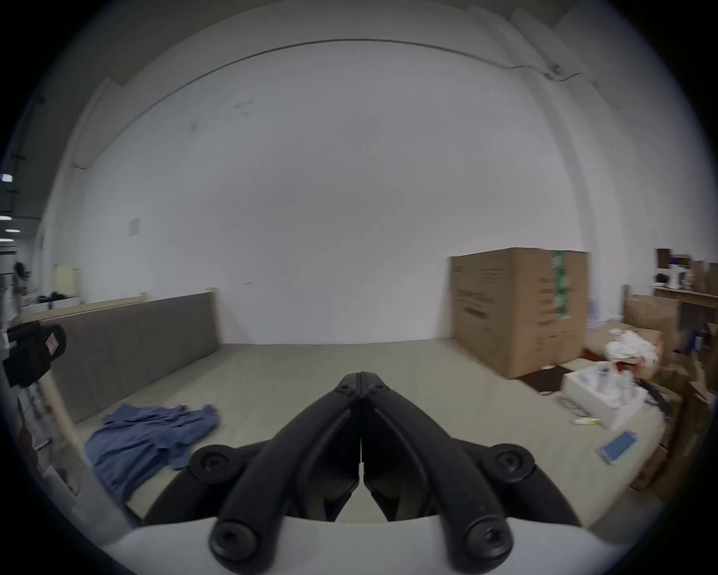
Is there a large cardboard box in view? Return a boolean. True
